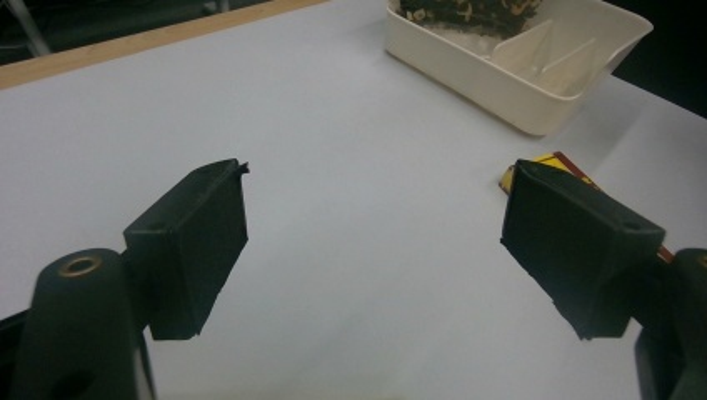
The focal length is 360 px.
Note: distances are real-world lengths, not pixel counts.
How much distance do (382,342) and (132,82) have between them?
0.320 metres

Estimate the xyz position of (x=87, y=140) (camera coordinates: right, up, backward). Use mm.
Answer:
(-209, 47, -282)

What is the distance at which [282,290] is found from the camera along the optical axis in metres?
0.223

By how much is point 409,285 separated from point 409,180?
0.096 m

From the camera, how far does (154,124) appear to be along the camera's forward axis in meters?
0.304

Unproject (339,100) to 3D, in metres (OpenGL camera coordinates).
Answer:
(-0.014, 0.099, -0.358)

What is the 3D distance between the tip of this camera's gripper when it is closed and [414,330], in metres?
0.141

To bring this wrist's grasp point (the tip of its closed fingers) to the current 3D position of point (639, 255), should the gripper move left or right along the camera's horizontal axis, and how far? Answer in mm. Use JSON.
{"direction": "right", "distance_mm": 51}

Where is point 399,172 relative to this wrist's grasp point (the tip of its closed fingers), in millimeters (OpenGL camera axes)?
(34, 19, -196)

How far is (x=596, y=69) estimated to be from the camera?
38.6 centimetres

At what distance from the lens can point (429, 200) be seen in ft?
0.944

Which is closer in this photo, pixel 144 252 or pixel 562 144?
pixel 144 252

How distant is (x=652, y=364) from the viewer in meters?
0.065

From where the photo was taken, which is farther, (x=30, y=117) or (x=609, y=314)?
(x=30, y=117)

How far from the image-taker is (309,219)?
26.1 centimetres

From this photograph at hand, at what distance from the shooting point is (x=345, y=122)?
33.8 centimetres

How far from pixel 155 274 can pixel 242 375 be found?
144 mm

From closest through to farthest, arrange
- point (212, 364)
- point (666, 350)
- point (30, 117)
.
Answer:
point (666, 350), point (212, 364), point (30, 117)

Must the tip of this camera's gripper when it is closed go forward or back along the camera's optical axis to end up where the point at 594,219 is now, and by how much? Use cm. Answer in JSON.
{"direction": "back", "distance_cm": 3.3}

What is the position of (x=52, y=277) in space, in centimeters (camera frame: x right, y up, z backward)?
(-5.3, -1.3, -6.3)

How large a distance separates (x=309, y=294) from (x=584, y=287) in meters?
0.170

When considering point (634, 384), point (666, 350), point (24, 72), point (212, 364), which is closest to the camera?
point (666, 350)

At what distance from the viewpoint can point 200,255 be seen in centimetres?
7.8

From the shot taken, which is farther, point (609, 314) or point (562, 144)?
point (562, 144)

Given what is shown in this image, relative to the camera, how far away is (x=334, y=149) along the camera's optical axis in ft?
1.024

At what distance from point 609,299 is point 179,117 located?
327mm

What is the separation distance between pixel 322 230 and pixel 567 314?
0.615ft
